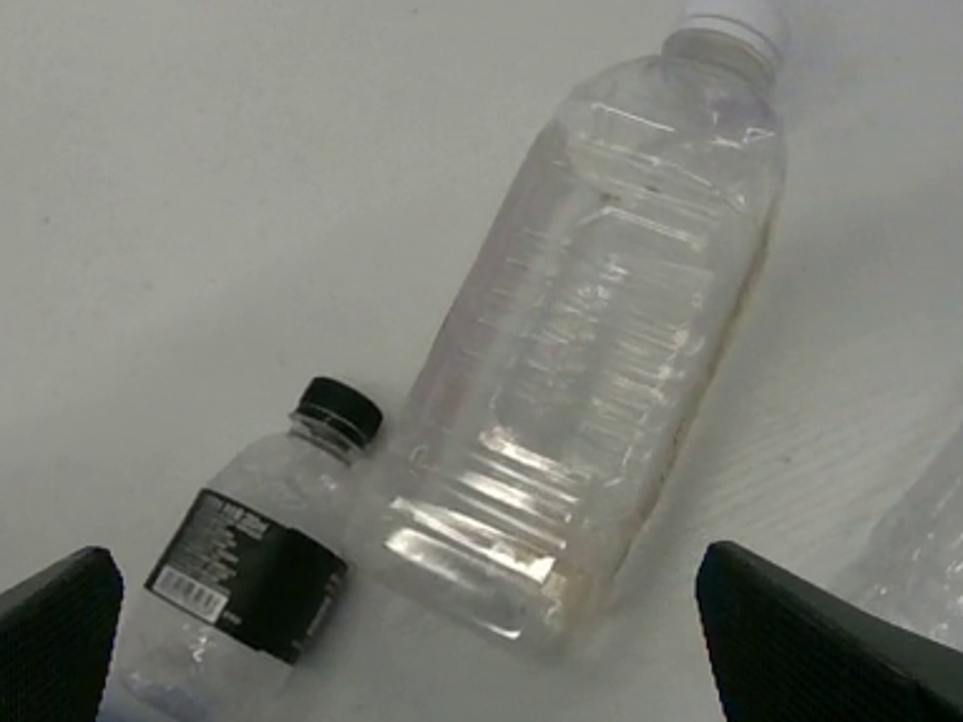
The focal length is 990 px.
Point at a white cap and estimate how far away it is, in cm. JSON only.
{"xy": [730, 13], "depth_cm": 33.0}
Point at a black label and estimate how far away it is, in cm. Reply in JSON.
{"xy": [237, 569], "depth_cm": 34.1}
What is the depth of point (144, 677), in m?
0.341
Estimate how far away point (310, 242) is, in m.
0.427
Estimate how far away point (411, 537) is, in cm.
30.1
